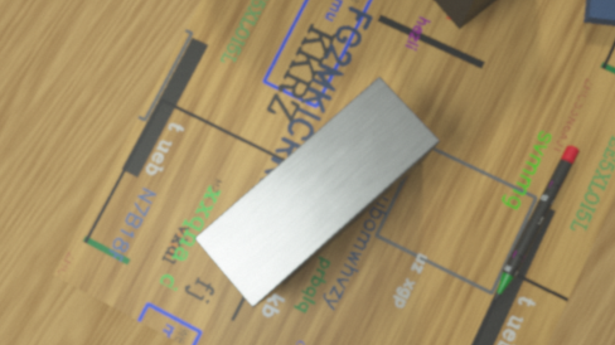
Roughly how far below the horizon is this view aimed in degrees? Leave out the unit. 81
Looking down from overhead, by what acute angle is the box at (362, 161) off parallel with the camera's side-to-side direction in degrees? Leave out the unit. 41
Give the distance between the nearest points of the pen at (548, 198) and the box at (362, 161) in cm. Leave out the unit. 7.6
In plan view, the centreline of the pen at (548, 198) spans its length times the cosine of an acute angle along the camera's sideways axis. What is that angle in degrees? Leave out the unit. 61
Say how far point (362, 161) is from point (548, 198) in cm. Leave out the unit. 13.7
